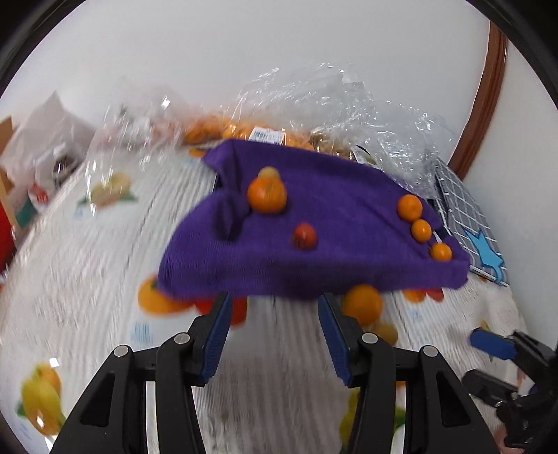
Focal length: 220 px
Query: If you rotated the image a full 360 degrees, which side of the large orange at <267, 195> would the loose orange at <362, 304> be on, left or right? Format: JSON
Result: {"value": "right"}
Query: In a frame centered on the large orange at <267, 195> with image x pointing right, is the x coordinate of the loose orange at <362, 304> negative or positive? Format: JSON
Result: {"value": "positive"}
